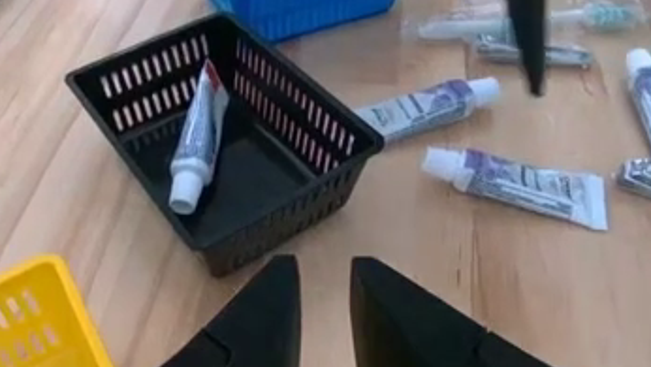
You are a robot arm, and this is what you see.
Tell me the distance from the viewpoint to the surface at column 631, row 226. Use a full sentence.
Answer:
The distance from the camera to the surface at column 631, row 226 is 34.4 centimeters.
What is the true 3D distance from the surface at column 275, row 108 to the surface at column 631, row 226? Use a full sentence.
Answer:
From the surface at column 275, row 108 to the surface at column 631, row 226 it is 20.8 centimeters.
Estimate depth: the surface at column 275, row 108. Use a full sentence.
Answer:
Looking through the camera, the surface at column 275, row 108 is about 36.5 centimeters away.
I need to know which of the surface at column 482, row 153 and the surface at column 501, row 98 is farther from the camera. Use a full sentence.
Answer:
Checking the surface at column 482, row 153 against the surface at column 501, row 98, the farther from the camera turns out to be the surface at column 501, row 98.
